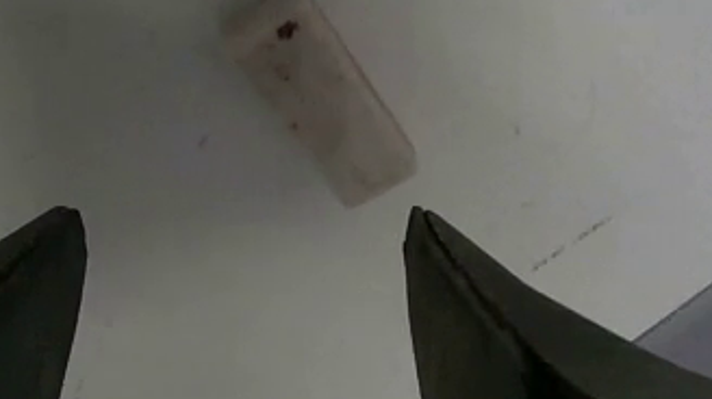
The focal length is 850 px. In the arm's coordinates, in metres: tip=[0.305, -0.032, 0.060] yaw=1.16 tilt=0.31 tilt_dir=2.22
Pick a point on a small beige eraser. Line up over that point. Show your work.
Small beige eraser: at (285, 44)
Spot straight below the gripper: (218, 83)
Gap right in the picture: about 0.013 m
Gap up in the picture: about 0.015 m
Picture right, in the arm's axes = (cos(yaw), sin(yaw)) = (cos(1.16), sin(1.16)) = (0.399, 0.917)
Picture up, in the arm's axes = (-sin(yaw), cos(yaw)) = (-0.917, 0.399)
Move = gap right * picture right + gap up * picture up = 0.013 * (0.399, 0.917) + 0.015 * (-0.917, 0.399) = (-0.009, 0.018) m
Goal = tip + move = (0.305, -0.032) + (-0.009, 0.018) = (0.296, -0.014) m
Distance to move = sqrt((-0.009)^2 + 0.018^2) = 0.02012 m
Lined up before the move (within 0.02 m)? 0.02012 >= 0.02, so no
